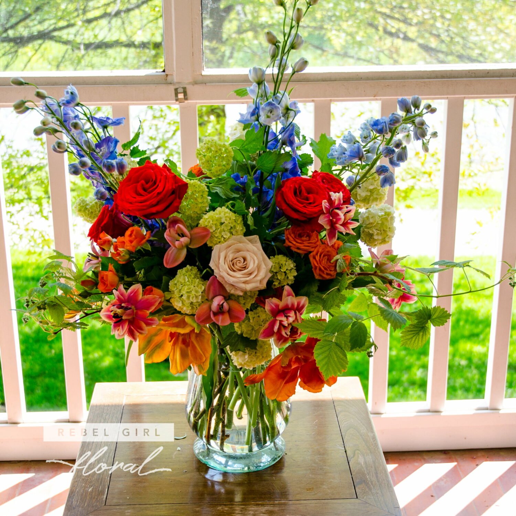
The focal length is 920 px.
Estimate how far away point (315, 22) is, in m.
1.613
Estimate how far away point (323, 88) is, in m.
1.614
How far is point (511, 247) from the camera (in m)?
1.722
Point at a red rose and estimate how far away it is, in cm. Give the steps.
Pixel: (150, 192)
Edges: (114, 198), (187, 185)
Apparent size = √((187 − 114)² + (198 − 185)²) = 74 px
True size ≈ 8.0 cm
Distance from the camera = focal length × true size / apparent size = 920 × 8.0 / 74 = 99.5 cm
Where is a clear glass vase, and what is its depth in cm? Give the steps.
Pixel: (236, 420)
Edges: (192, 371), (264, 468)
Apparent size = √((264 − 192)² + (468 − 371)²) = 121 px
True size ≈ 15.8 cm
Distance from the camera = focal length × true size / apparent size = 920 × 15.8 / 121 = 120.1 cm
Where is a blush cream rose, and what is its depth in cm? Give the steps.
Pixel: (241, 265)
Edges: (216, 245), (266, 284)
Apparent size = √((266 − 216)² + (284 − 245)²) = 63 px
True size ≈ 6.9 cm
Distance from the camera = focal length × true size / apparent size = 920 × 6.9 / 63 = 100.8 cm
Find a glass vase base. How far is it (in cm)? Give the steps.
Pixel: (240, 458)
Edges: (197, 458), (282, 455)
Apparent size = √((282 − 197)² + (458 − 455)²) = 85 px
True size ≈ 11.4 cm
Distance from the camera = focal length × true size / apparent size = 920 × 11.4 / 85 = 123.4 cm
